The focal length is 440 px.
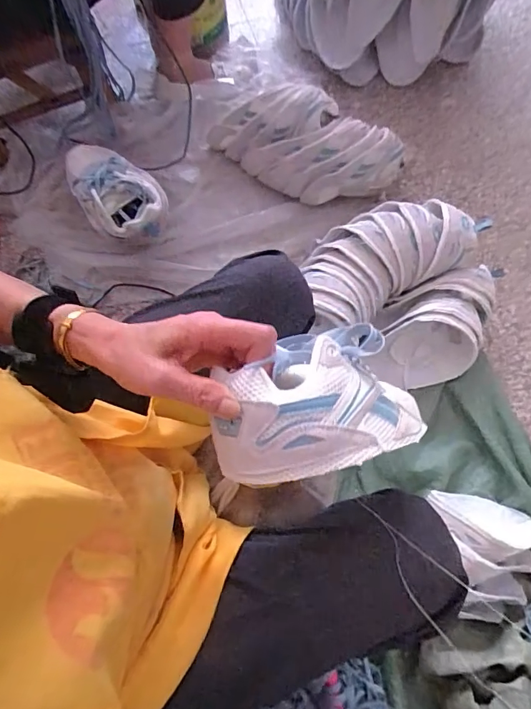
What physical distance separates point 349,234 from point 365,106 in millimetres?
475

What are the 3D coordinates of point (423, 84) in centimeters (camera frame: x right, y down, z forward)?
(39.4, -67.4, 110.7)

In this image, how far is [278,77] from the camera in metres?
1.05

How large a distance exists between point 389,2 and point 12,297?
3.449 ft

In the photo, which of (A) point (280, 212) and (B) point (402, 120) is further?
(B) point (402, 120)

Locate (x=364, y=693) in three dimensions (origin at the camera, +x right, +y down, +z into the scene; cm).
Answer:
(15.4, 52.7, 69.0)

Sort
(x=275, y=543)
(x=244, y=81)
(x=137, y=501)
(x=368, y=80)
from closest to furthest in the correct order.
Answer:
(x=137, y=501) → (x=275, y=543) → (x=244, y=81) → (x=368, y=80)

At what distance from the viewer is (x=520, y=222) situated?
3.320ft

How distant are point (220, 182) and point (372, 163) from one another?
33.2 cm

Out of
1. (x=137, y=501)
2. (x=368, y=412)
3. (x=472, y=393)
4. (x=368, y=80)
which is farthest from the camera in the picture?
(x=368, y=80)

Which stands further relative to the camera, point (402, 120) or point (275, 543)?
point (402, 120)

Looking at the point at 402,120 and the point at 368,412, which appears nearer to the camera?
the point at 368,412

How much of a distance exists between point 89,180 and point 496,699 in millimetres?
1014

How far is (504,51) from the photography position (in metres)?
1.13

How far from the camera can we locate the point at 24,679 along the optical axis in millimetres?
228

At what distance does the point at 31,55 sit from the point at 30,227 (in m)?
0.32

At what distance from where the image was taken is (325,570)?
1.261 feet

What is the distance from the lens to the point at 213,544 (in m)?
0.44

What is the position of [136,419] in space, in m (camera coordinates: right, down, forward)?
(-0.126, 0.064, 0.433)

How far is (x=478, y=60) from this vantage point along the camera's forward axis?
1.10 meters

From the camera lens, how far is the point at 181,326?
0.32 meters

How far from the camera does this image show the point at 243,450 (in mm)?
308

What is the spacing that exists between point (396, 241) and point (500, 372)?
0.35m
